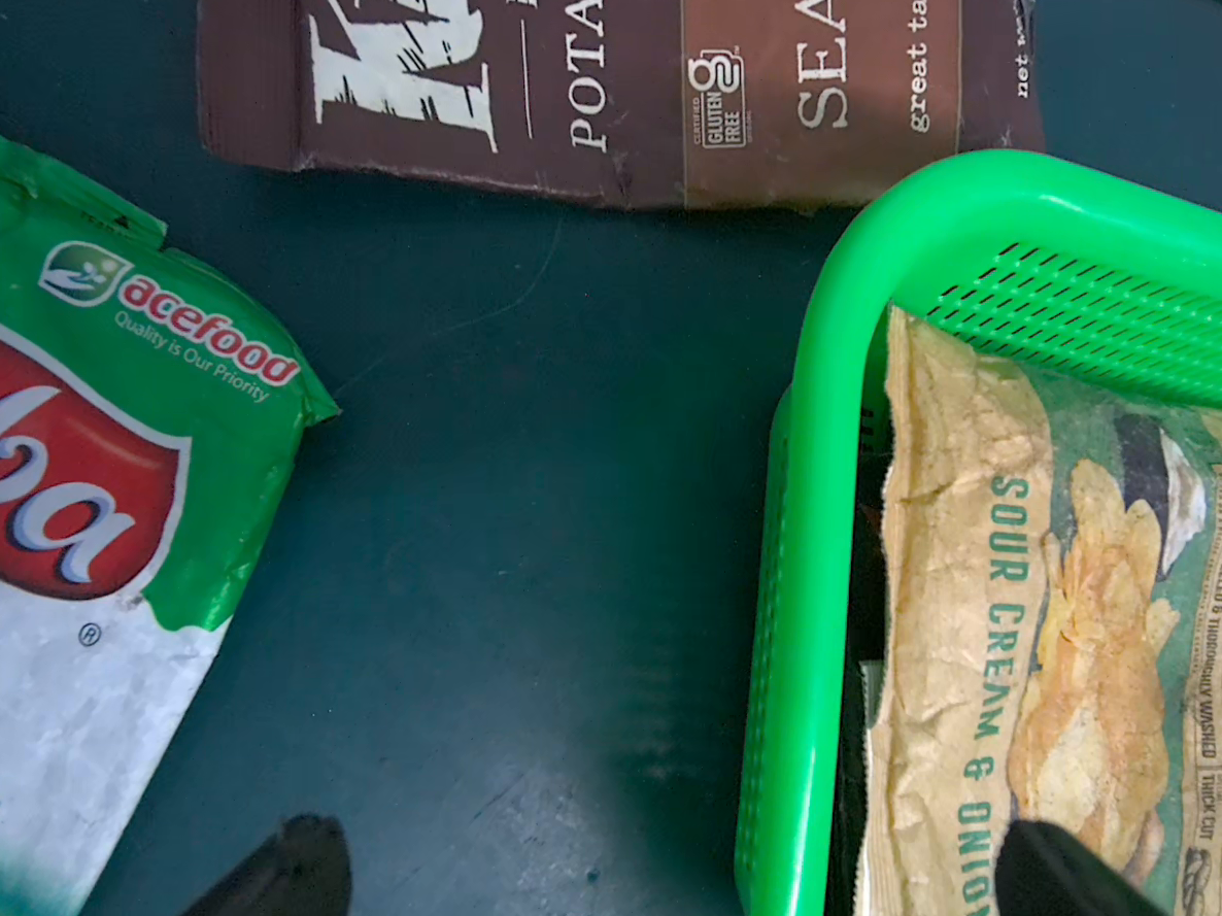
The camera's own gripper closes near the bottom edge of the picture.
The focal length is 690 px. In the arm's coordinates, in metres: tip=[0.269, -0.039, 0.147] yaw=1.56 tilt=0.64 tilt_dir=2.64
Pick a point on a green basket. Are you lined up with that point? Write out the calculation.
Green basket: at (1086, 275)
Where the gripper would land if lowered straight down: (533, 673)
Error right in the picture ≈ 0.150 m
Error up in the picture ≈ 0.114 m
Picture right, in the arm's axes = (cos(yaw), sin(yaw)) = (cos(1.56), sin(1.56)) = (0.011, 1.000)
Picture up, in the arm's axes = (-sin(yaw), cos(yaw)) = (-1.000, 0.011)
Move = error right · picture right + error up · picture up = 0.150 · (0.011, 1.000) + 0.114 · (-1.000, 0.011) = (-0.112, 0.151) m
Target = tip + move = (0.269, -0.039) + (-0.112, 0.151) = (0.157, 0.112) m
Distance to move = √((-0.112)² + 0.151²) = 0.188 m
Lined up (within 0.02 m)? 0.188 ≥ 0.02, so no
